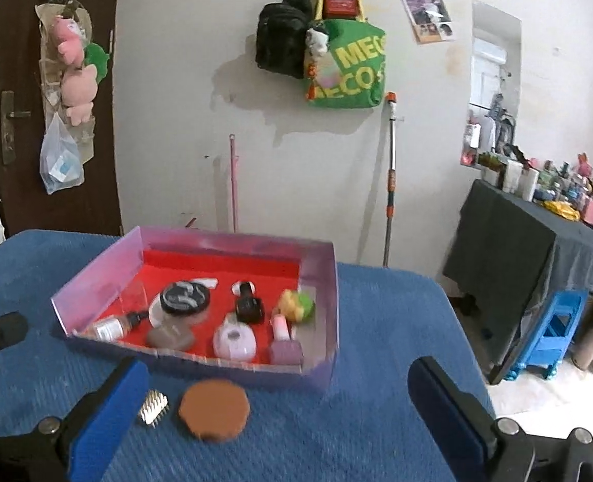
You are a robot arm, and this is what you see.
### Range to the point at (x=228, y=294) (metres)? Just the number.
0.431

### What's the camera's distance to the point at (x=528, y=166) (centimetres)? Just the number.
119.1

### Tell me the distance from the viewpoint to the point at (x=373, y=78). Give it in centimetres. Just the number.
111.3

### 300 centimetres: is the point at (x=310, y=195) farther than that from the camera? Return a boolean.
False

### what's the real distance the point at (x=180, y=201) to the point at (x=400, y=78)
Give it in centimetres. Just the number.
121.7

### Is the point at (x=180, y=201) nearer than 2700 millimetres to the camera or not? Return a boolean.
True

